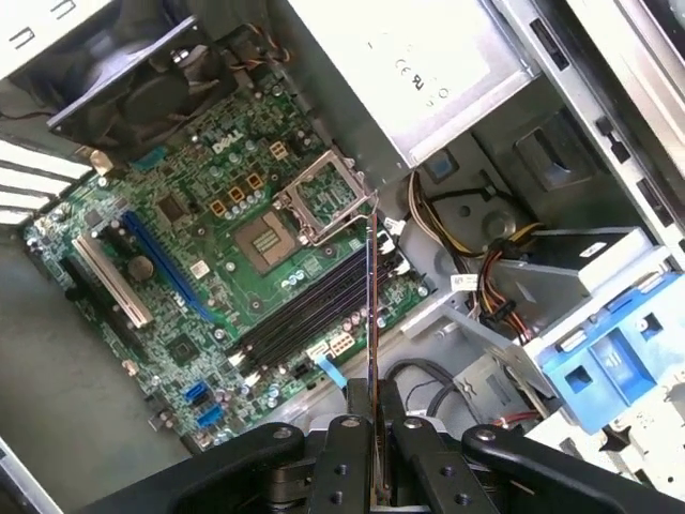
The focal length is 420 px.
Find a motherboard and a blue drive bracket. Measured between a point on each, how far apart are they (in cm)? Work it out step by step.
Motherboard: pixel (210, 257), depth ≈ 34.7 cm
Blue drive bracket: pixel (634, 343), depth ≈ 20.4 cm
Offset in the image plane ≈ 25.5 cm
Depth offset = 34.7 − 20.4 = 14.3 cm
Straight-line distance = √(offset in the image plane² + depth offset²) = √(25.5² + 14.3²) = 29.2 cm
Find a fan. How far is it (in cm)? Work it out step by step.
Pixel: (130, 77)
Edges: (55, 132), (200, 26)
Size in the image = √((200 − 55)² + (132 − 26)²) = 180 px
Actual size ≈ 8.8 cm
Depth = focal length × actual size / size in the image = 420 × 8.8 / 180 = 20.5 cm
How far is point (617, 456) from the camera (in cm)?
21.4
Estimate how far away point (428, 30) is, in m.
0.205
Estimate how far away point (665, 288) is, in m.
0.203
